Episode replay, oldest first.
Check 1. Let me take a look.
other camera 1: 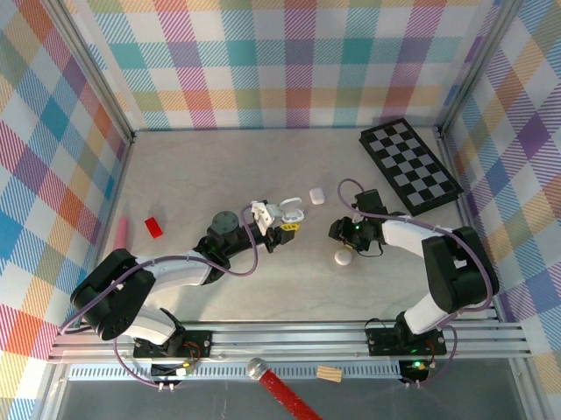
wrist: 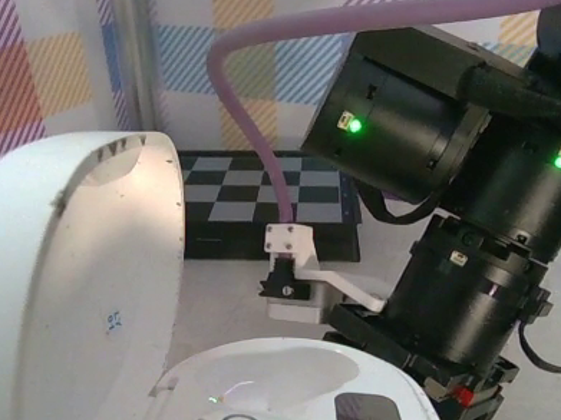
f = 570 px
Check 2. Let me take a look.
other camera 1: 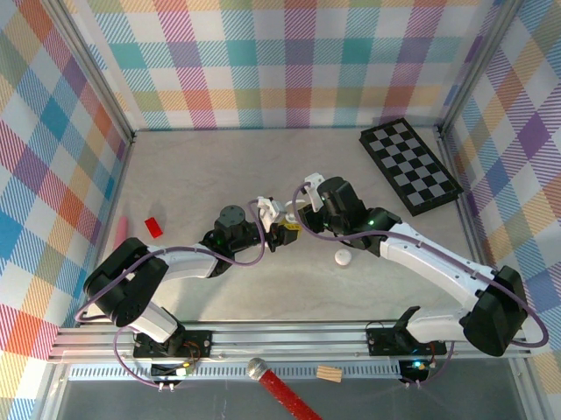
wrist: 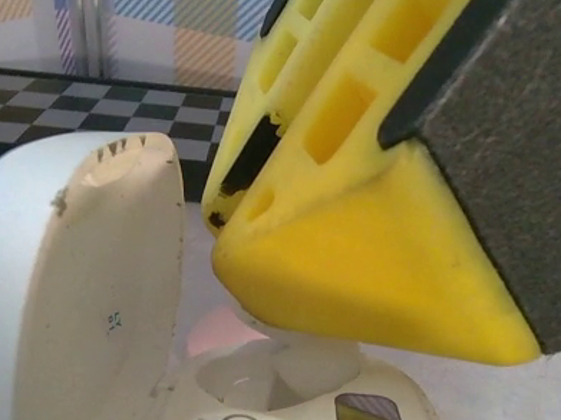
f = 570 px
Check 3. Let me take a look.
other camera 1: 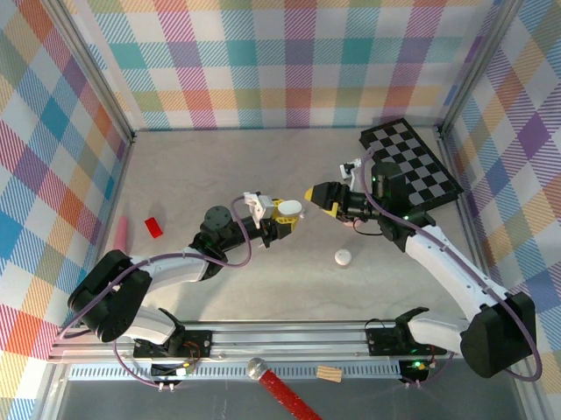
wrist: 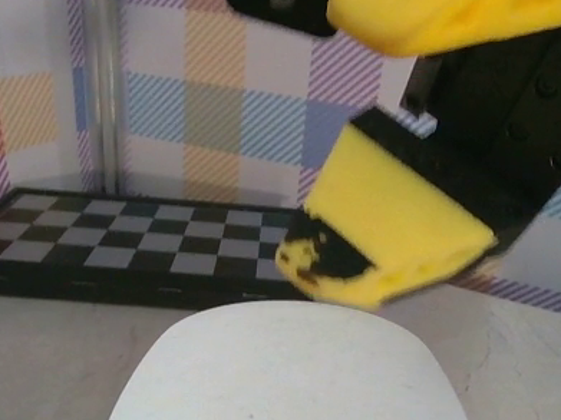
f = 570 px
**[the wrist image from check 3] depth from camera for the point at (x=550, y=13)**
0.091 meters.

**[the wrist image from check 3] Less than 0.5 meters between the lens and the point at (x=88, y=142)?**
Nope.

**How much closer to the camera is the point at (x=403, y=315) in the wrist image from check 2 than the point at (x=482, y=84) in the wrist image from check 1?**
0.154 meters.

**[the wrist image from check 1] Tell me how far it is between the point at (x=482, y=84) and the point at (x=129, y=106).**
0.675 meters.

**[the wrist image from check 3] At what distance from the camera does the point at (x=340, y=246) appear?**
0.153 meters.

